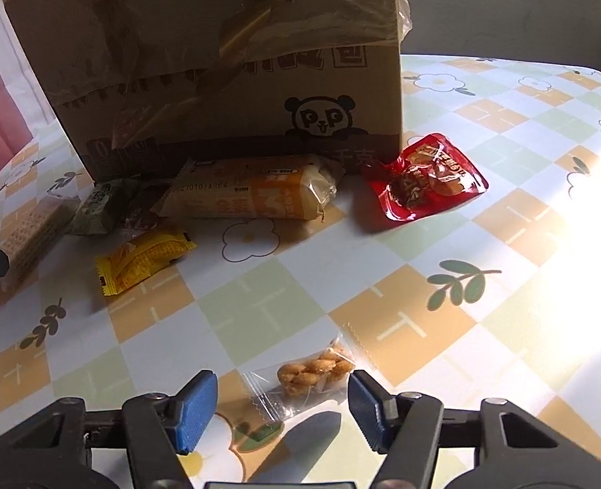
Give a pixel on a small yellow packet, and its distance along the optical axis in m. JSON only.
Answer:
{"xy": [144, 262], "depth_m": 0.240}

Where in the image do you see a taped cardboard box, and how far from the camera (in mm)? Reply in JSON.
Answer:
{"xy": [221, 60], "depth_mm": 201}

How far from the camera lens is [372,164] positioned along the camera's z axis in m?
0.265

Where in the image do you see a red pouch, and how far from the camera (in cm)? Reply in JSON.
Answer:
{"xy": [432, 176], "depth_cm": 24.7}

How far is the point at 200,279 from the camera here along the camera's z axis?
0.235 metres

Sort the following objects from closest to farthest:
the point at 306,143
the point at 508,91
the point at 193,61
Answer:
the point at 193,61
the point at 306,143
the point at 508,91

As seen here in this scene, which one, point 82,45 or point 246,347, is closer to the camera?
point 246,347

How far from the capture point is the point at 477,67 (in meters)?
0.414

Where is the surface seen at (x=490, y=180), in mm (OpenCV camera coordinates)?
(138, -49, 258)

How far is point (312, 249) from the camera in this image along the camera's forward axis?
238 millimetres

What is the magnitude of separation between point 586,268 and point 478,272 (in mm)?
76

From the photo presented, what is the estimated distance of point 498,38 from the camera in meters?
1.313

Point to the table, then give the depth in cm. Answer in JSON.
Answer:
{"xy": [491, 231], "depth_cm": 22.4}

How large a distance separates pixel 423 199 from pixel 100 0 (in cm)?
26.1

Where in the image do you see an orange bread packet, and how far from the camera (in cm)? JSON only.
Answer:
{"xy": [258, 189], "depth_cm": 24.6}

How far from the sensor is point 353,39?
207mm

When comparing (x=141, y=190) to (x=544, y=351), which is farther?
(x=141, y=190)

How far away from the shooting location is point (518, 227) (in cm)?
22.2

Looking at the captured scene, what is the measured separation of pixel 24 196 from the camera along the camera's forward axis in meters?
0.385

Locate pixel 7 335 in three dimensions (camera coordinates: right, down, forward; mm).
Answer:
(-226, 65, 231)

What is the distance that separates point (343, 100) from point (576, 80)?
0.383m

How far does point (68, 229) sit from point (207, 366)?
0.193 m
